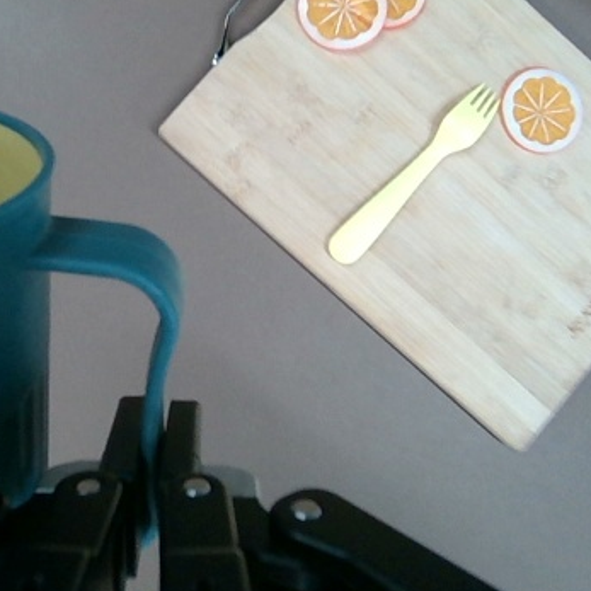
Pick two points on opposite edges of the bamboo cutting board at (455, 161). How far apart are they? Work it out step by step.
True size: about 23.8 cm
Opposite edges: (336, 293), (566, 40)
Size in the image = sqrt((566 - 336)^2 + (293 - 40)^2) = 342 px
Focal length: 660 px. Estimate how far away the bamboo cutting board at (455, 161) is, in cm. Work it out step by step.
Depth = focal length * true size / size in the image = 660 * 23.8 / 342 = 45.9 cm
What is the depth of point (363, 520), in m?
0.109
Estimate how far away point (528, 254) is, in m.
0.449
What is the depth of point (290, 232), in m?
0.438
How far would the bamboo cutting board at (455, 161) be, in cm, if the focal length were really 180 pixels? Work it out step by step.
Depth = focal length * true size / size in the image = 180 * 23.8 / 342 = 12.5 cm
